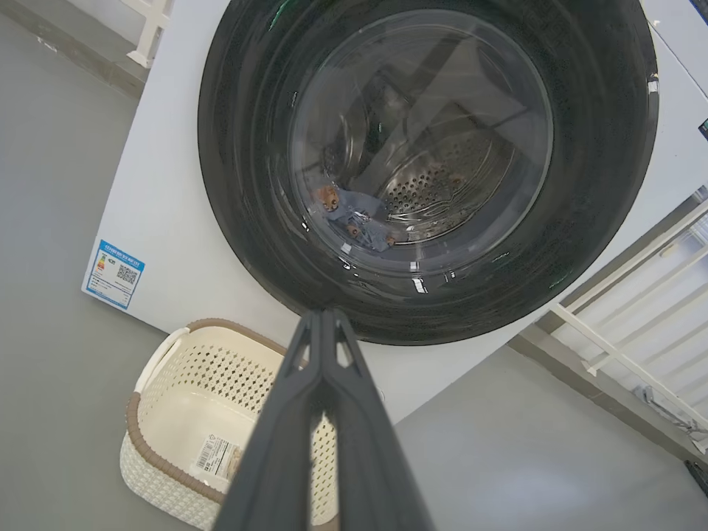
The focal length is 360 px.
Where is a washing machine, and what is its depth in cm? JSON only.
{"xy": [401, 159], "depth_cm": 45.1}
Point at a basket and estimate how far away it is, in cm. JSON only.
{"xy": [207, 375], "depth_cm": 53.4}
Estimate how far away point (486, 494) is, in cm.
73.0
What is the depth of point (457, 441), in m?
0.80
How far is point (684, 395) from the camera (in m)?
1.29
